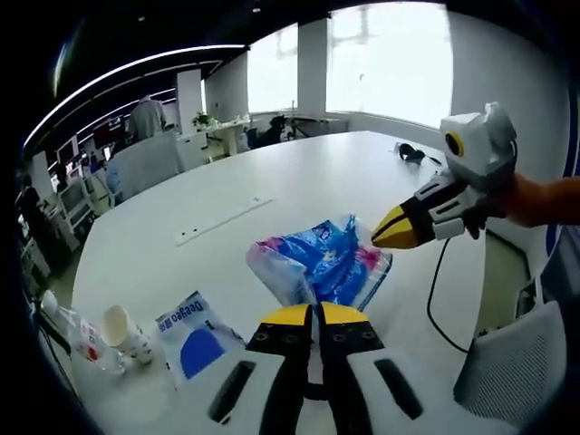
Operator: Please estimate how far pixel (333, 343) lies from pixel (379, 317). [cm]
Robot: Close to 22.6 centimetres.
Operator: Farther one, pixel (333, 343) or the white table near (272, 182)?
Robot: Probably the white table near (272, 182).
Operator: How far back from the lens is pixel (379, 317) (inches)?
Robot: About 9.8 inches.
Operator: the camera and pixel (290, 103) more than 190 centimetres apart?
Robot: Yes.
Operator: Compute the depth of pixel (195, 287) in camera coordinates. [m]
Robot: It's 0.288 metres away.
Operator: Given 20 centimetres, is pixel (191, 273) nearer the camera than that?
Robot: No.
